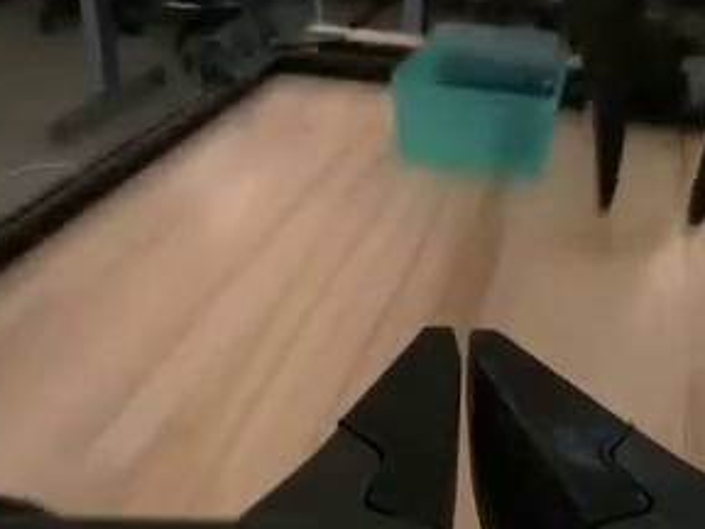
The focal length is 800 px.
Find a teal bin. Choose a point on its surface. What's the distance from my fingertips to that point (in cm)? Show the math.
Where the fingertips would meet: at (475, 373), depth ~ 11.0 cm
Teal bin: at (503, 116), depth ~ 58.7 cm
Ahead = object depth - fingertip depth = 58.7 - 11.0 = 47.7 cm
Right of the fingertips ~ 6.5 cm
Down from the fingertips ~ -10.6 cm
Total distance = sqrt(ahead**2 + right**2 + down**2) = sqrt(47.7**2 + 6.5**2 + (-10.6)**2) = 49.3 cm
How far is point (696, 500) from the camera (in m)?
0.06
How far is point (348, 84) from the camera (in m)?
0.78
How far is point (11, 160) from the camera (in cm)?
258.2
